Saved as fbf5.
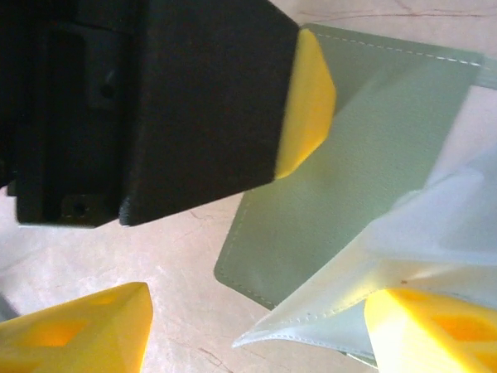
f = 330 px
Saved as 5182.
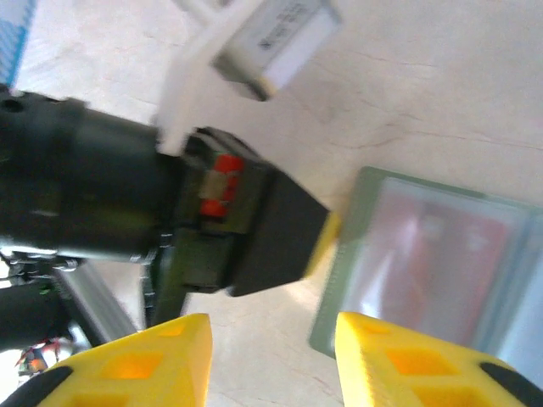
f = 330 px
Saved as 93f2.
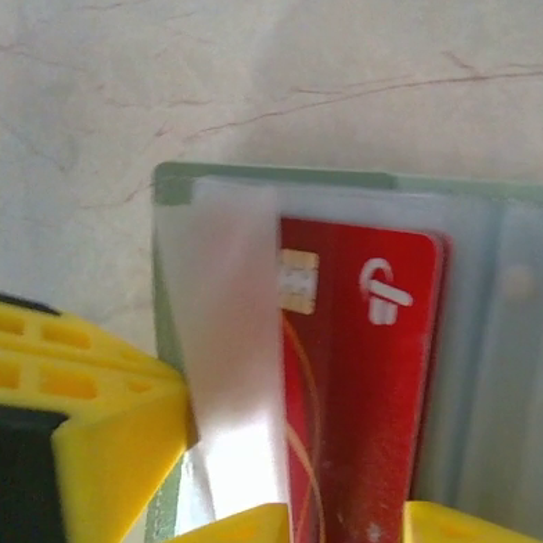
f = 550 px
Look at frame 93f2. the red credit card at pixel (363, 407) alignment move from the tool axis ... 0.3 cm to the right, 1.7 cm up
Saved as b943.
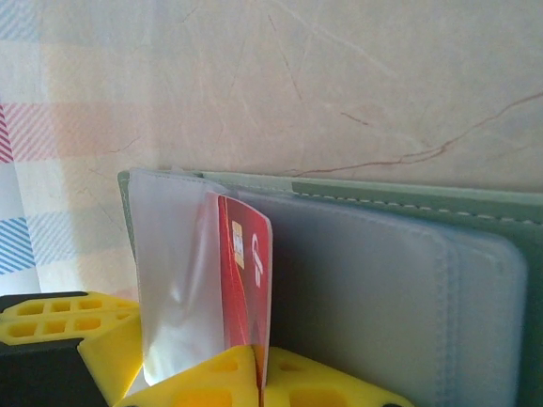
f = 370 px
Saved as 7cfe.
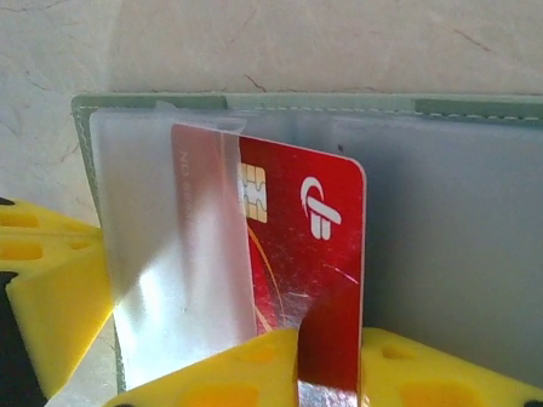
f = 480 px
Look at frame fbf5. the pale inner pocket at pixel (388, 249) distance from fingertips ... 4.8 cm
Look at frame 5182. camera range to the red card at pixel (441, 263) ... 15.9 cm
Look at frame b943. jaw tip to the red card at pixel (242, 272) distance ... 2.4 cm
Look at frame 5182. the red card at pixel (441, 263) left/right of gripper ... right
